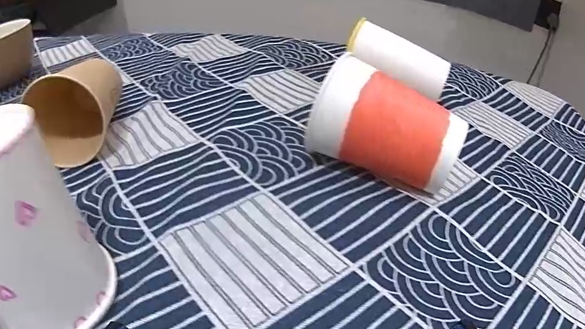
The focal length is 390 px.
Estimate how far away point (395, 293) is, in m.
0.187
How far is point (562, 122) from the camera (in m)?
0.368
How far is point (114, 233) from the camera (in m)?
0.205
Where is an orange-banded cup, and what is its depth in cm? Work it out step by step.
Location: (367, 120)
Opposite edges: (317, 96), (453, 164)
Apparent size = sqrt((453 - 317)^2 + (164 - 96)^2) = 152 px
Physical size: about 9.0 cm
Depth = focal length * physical size / apparent size = 390 * 9.0 / 152 = 23.1 cm
